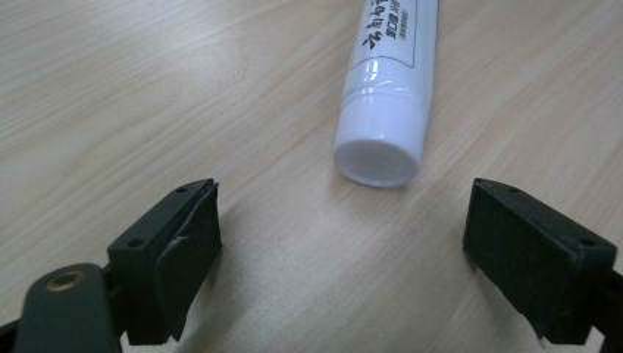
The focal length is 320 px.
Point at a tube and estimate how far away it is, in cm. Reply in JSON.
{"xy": [388, 86], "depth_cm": 9.8}
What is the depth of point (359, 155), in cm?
9.9
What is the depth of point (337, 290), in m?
0.098
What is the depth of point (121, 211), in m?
0.110
